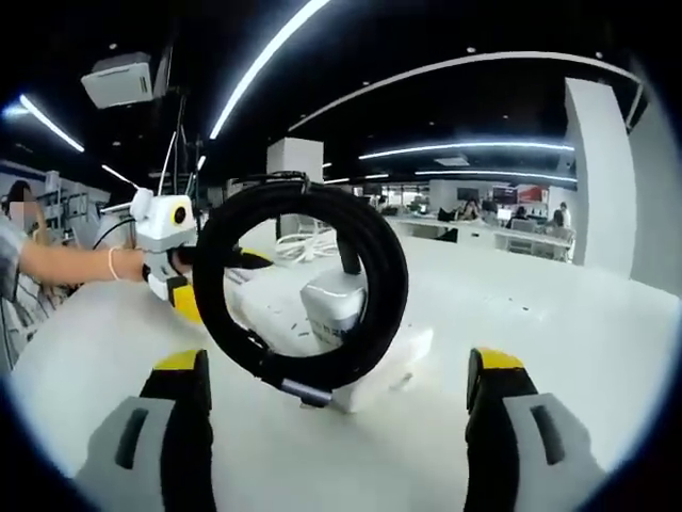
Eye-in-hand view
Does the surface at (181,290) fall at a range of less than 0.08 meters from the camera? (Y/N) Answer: N.
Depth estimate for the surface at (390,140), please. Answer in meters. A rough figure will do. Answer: Roughly 4.5 meters.
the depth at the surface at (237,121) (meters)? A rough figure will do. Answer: The depth is 3.7 meters.
